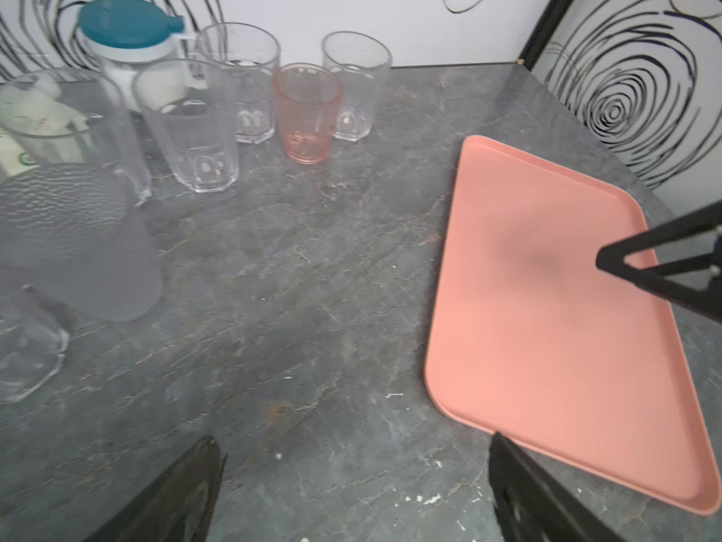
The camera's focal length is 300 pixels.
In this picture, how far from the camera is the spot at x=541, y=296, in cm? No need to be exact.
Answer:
34 centimetres.
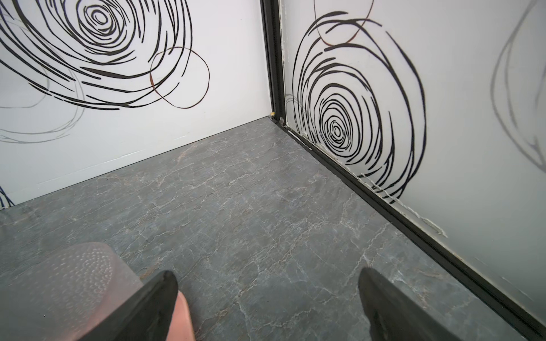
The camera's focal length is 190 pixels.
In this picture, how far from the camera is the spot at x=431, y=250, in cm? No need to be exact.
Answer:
21 centimetres.
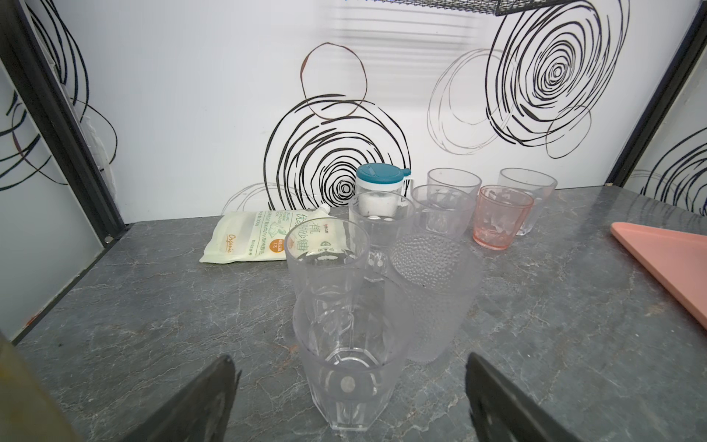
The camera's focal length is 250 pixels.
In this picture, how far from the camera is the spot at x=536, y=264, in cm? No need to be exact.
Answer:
37 centimetres.
